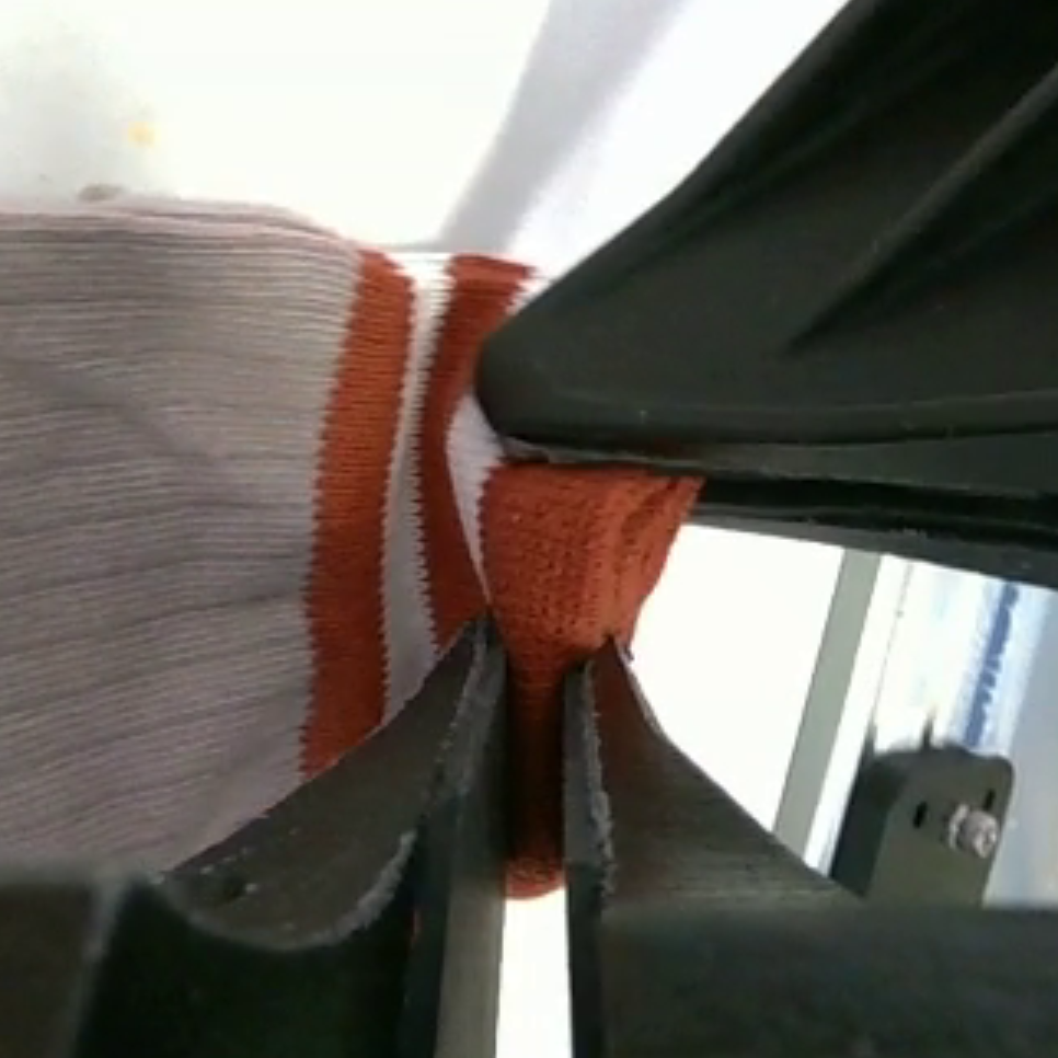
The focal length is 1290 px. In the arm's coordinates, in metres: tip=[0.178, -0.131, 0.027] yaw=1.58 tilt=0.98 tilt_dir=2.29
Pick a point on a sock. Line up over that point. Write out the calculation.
Sock: pixel (14, 537)
Spot straight below the gripper: (441, 609)
Gap right in the image ~ -0.049 m
Gap up in the image ~ 0.021 m
Image right, in the arm's axes = (cos(yaw), sin(yaw)) = (cos(1.58), sin(1.58)) = (-0.009, 1.000)
Image up, in the arm's axes = (-sin(yaw), cos(yaw)) = (-1.000, -0.009)
Move = gap right * image right + gap up * image up = -0.049 * (-0.009, 1.000) + 0.021 * (-1.000, -0.009) = (-0.021, -0.049) m
Goal = tip + move = (0.178, -0.131) + (-0.021, -0.049) = (0.157, -0.180) m
Distance to move = sqrt((-0.021)**2 + (-0.049)**2) = 0.053 m
Lined up to begin with (within 0.02 m)? 0.053 >= 0.02, so no
